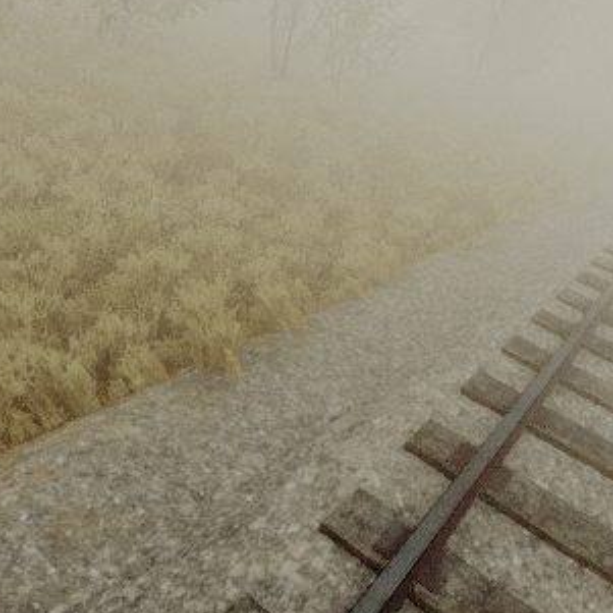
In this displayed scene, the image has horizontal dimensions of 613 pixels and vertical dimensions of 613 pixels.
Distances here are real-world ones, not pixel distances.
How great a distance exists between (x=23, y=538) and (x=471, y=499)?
2.41 meters

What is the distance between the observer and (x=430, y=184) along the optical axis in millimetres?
11340

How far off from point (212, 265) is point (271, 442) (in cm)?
254

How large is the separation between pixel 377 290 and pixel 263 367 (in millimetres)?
2203

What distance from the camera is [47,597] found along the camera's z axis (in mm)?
3065

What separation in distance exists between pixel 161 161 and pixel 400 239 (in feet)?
11.3

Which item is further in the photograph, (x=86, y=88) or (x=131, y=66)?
(x=131, y=66)

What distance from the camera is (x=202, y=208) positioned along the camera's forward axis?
7.76 metres

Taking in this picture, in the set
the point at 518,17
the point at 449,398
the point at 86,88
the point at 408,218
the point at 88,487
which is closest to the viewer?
the point at 88,487

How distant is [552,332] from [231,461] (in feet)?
12.9

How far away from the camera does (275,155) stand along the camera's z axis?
1080cm

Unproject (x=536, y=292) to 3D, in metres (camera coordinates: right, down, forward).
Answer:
(2.74, -0.18, 7.48)

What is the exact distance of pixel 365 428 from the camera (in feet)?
14.6

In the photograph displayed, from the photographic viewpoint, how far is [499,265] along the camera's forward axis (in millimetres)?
8366

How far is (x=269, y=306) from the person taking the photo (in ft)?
18.9

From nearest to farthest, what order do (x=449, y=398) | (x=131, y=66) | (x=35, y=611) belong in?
(x=35, y=611) → (x=449, y=398) → (x=131, y=66)

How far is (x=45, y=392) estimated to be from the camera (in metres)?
4.64

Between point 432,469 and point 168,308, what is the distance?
282cm

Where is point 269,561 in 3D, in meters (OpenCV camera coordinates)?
(-0.16, 1.23, 3.29)

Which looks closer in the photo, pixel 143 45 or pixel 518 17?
pixel 143 45

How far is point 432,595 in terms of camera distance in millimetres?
3276

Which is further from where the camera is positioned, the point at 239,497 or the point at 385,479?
the point at 385,479

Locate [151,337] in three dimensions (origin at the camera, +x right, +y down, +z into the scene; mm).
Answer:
(-1308, 244, 5796)
